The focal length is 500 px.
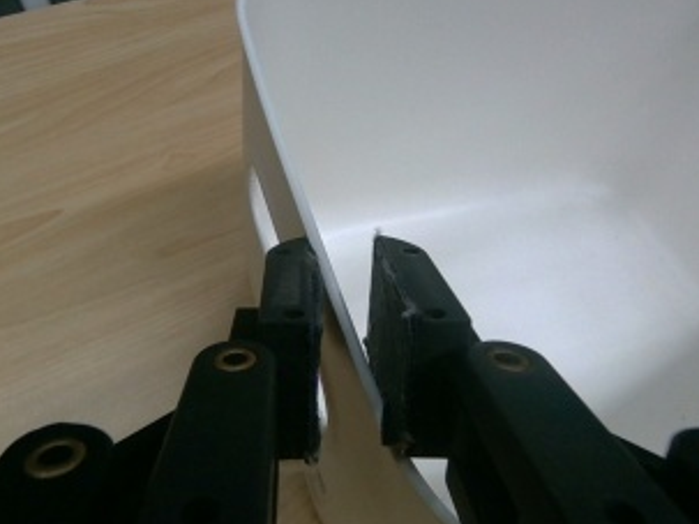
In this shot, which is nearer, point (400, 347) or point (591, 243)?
point (400, 347)

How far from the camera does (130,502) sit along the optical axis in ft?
0.196

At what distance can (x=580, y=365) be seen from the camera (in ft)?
0.864

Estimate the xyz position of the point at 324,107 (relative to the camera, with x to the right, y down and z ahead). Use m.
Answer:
(-0.012, -0.070, 0.229)

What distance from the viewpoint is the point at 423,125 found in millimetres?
257

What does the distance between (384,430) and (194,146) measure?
0.861ft

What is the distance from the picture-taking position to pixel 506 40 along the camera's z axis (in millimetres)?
241

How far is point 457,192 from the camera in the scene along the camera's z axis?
0.293m

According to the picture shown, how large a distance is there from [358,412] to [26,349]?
0.199 meters

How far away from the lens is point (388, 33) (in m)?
0.218

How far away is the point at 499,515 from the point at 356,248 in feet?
0.680

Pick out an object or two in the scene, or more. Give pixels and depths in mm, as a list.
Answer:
- tub wall (524,139): 286 mm

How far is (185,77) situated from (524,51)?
21.9 cm

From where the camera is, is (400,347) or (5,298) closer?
(400,347)

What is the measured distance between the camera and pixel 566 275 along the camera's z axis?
29.1 cm

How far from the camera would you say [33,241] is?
25.1 centimetres

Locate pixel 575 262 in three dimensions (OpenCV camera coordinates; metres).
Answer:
(0.126, 0.000, 0.297)

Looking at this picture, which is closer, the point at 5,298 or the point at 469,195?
the point at 5,298
